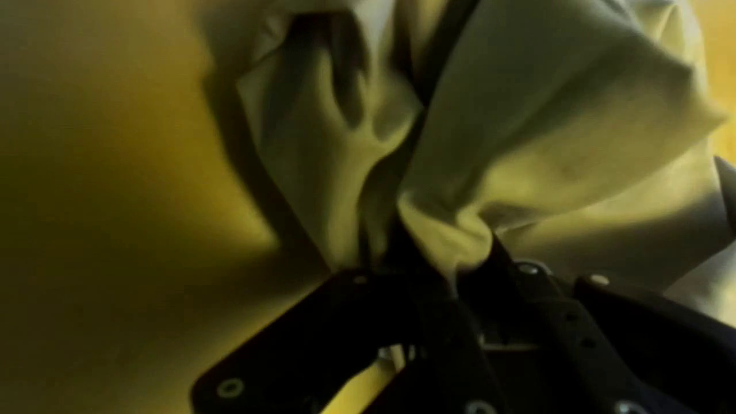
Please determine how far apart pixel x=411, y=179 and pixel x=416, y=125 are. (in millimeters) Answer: 17 mm
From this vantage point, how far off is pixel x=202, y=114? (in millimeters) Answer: 136 mm
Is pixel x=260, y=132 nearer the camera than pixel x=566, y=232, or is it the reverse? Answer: Pixel x=260, y=132
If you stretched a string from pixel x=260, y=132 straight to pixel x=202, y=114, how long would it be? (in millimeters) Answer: 21 mm
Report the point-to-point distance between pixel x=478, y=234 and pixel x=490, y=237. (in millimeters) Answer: 5 mm
